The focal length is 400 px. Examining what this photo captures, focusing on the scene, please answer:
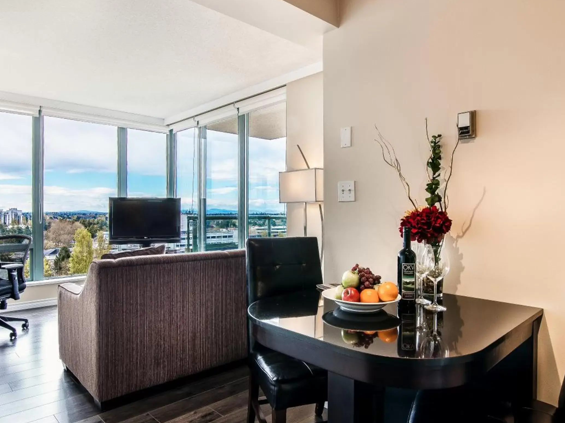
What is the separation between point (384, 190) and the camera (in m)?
2.21

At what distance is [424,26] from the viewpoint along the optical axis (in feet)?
6.78

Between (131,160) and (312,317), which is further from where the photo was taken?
(131,160)

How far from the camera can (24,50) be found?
3.60m

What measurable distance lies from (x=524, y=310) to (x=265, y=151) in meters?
3.66

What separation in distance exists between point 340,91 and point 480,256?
48.5 inches

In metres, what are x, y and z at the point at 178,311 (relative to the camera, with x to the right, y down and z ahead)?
(-0.70, 0.68, 2.65)

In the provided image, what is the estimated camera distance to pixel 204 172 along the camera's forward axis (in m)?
5.78

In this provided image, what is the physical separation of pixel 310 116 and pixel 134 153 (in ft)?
10.6

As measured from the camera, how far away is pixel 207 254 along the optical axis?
278cm

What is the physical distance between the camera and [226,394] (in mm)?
2514

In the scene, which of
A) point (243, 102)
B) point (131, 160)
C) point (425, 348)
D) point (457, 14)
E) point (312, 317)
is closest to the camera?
point (425, 348)

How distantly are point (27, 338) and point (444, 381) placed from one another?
4014 millimetres

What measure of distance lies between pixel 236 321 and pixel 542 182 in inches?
83.8

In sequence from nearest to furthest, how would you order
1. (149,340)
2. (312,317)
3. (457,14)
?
(312,317), (457,14), (149,340)

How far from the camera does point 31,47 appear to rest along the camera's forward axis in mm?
3530

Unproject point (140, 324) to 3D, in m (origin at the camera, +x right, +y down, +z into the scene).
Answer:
(-0.89, 0.71, 2.47)

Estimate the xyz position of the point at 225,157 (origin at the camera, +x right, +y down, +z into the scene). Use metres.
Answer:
(-0.77, -0.72, 5.42)

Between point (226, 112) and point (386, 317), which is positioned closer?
point (386, 317)

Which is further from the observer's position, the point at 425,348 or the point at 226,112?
the point at 226,112

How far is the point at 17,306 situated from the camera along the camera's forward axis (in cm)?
489

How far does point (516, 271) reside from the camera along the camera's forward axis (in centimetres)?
174

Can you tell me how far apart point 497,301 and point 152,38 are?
318cm
